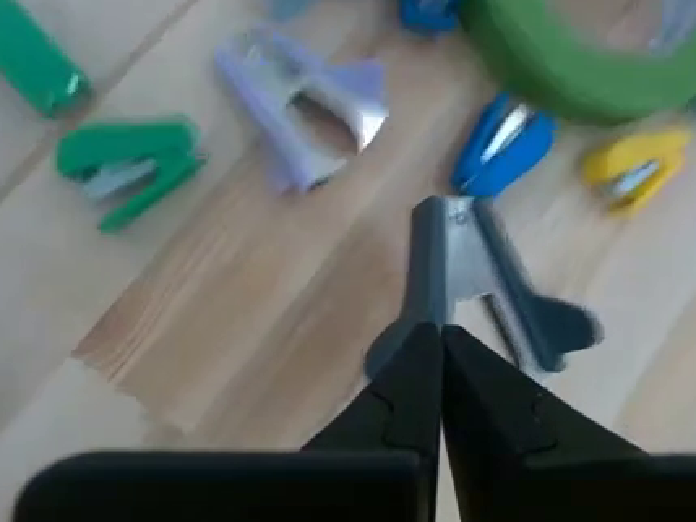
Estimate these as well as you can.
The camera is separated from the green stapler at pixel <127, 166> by 16.0 centimetres.
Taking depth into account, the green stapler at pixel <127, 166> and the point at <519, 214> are 13.6 centimetres apart.
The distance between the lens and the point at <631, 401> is 20.4 centimetres.
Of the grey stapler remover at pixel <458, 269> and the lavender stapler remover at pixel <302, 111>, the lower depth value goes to the grey stapler remover.
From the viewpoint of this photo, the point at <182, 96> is 17.6 centimetres away.
